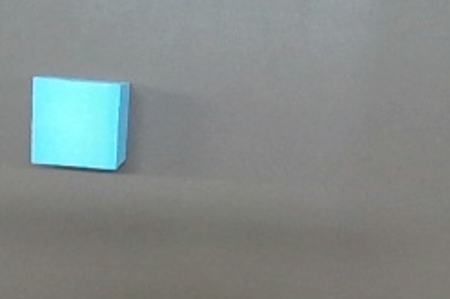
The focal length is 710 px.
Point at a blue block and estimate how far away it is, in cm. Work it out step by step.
Position in the image: (79, 113)
Endpoints: (33, 120), (125, 126)
Size in pixels = √((125 - 33)² + (126 - 120)²) = 92 px
Physical size ≈ 6.5 cm
Depth = focal length × physical size / size in pixels = 710 × 6.5 / 92 = 50.2 cm
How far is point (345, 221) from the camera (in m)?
0.575
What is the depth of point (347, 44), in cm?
54.0
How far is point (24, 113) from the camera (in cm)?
55.5
